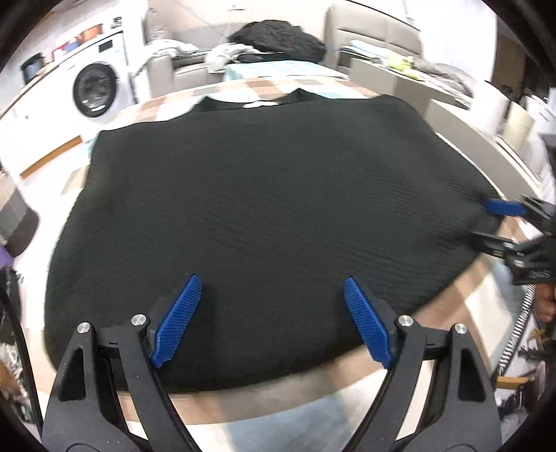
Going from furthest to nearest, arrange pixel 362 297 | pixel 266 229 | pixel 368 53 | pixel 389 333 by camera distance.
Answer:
pixel 368 53, pixel 266 229, pixel 362 297, pixel 389 333

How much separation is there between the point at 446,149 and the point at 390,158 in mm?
128

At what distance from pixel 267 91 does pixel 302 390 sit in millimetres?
528

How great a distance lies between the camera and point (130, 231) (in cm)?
15.4

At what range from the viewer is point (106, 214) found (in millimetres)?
165

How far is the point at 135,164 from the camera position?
0.210 meters

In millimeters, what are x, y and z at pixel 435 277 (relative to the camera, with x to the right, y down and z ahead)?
(130, 46, 129)

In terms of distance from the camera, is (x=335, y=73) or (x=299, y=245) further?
(x=335, y=73)

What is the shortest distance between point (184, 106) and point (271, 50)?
1.669 meters

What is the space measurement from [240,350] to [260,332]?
1.6 cm

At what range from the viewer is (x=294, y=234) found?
15.5cm

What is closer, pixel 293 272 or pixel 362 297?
pixel 362 297

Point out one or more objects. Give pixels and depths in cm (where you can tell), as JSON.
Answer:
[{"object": "black ribbed garment", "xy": [264, 195], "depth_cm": 18.3}, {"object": "washing machine", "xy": [94, 87]}, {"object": "checked table", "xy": [278, 396], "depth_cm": 8.8}, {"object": "white label", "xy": [259, 103]}]

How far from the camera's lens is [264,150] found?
0.749ft

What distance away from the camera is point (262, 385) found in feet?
0.305

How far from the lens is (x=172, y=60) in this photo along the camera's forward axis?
51.53 inches

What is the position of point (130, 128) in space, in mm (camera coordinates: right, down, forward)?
(-220, -142, 265)

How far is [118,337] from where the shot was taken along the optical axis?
0.184 ft
